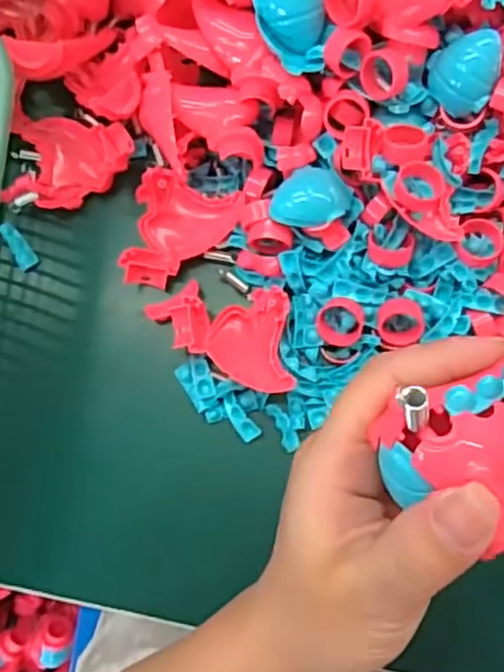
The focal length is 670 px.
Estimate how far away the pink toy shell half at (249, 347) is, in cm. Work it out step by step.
Edges: (260, 288), (261, 392)
Physical size: about 5.8 cm
Size in the image = sqrt((261 - 260)^2 + (392 - 288)^2) = 104 px
Distance = focal length * physical size / size in the image = 670 * 5.8 / 104 = 37.4 cm
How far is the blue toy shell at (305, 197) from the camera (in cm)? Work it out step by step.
Edges: (270, 200), (353, 200)
Physical size: about 4.6 cm
Size in the image = 353 - 270 = 83 px
Distance = focal length * physical size / size in the image = 670 * 4.6 / 83 = 37.1 cm
